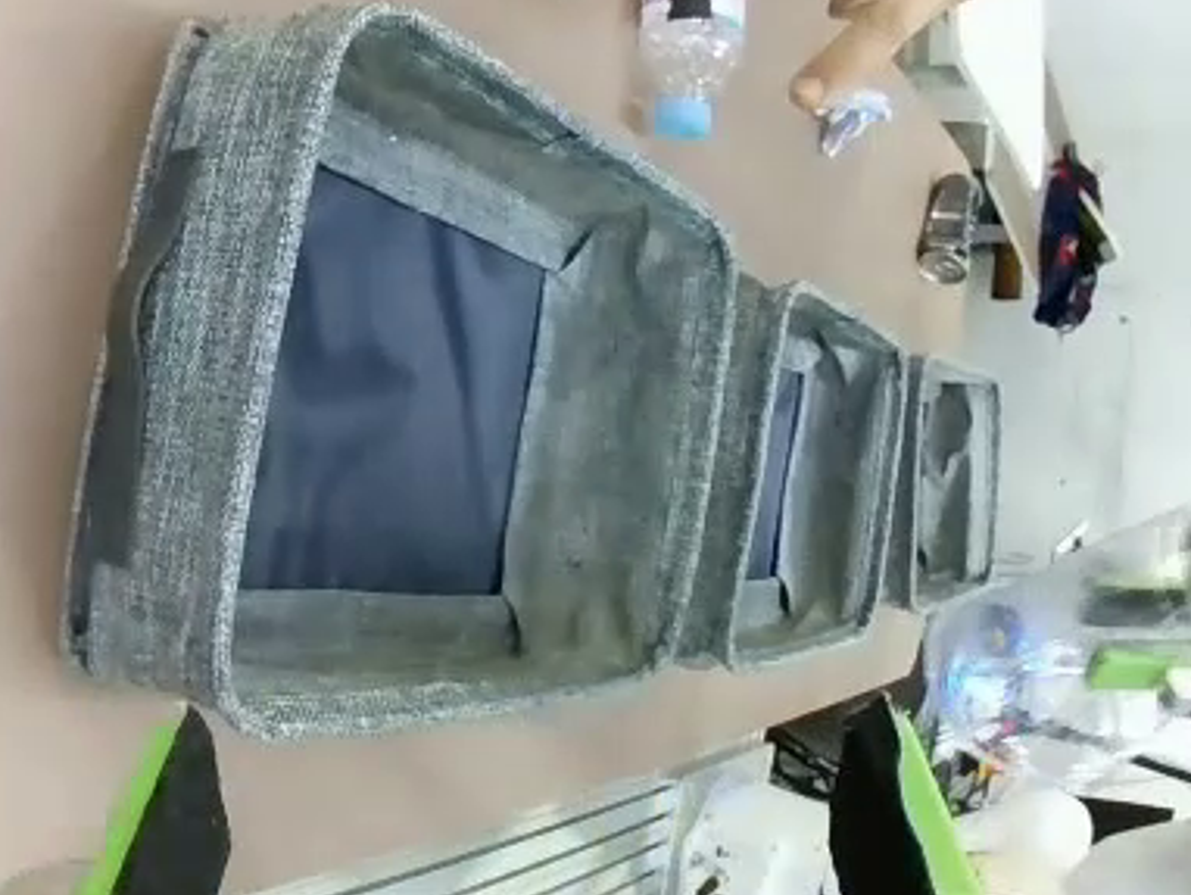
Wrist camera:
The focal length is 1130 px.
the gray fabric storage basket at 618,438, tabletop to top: 88 mm.
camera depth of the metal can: 1046 mm.
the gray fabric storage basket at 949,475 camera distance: 1094 mm.
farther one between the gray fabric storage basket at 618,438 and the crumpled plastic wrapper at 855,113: The crumpled plastic wrapper.
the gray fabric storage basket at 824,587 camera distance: 825 mm.
